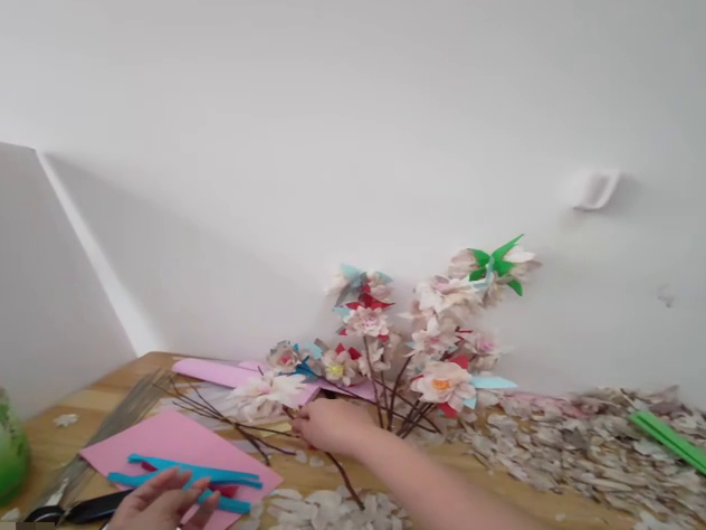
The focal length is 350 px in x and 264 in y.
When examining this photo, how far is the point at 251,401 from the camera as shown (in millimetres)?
351

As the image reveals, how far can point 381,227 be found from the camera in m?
1.439

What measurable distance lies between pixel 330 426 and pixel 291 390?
9.0 cm

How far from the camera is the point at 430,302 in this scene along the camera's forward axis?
385 millimetres

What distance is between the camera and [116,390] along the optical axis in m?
0.492

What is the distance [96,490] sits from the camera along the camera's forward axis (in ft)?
1.002

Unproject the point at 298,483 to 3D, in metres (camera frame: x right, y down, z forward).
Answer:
(-0.060, 0.320, 0.340)

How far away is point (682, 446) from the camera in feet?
1.427

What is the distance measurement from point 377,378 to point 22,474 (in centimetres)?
41.4

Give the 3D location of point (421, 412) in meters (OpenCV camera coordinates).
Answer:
(0.088, 0.252, 0.420)

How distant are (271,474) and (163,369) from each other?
1.072 ft

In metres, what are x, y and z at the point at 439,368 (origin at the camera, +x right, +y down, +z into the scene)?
(0.104, 0.165, 0.405)

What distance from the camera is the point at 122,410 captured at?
1.454ft

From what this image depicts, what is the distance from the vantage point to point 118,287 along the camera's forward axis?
61.1cm

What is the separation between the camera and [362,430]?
0.287m

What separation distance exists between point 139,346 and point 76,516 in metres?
0.388
